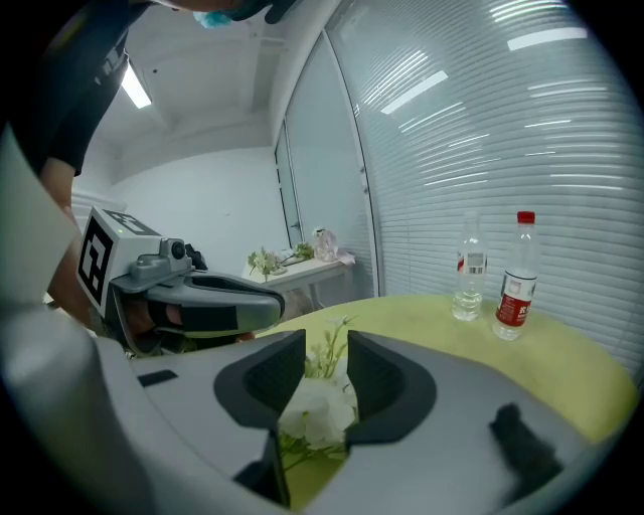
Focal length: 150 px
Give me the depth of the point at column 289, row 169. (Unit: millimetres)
1612 mm

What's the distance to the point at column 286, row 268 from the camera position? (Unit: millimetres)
805 mm

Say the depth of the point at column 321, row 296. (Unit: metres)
1.59 m

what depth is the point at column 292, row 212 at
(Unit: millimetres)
1906 mm

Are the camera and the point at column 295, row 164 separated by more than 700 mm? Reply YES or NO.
YES

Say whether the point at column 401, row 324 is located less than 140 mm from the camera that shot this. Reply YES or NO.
NO

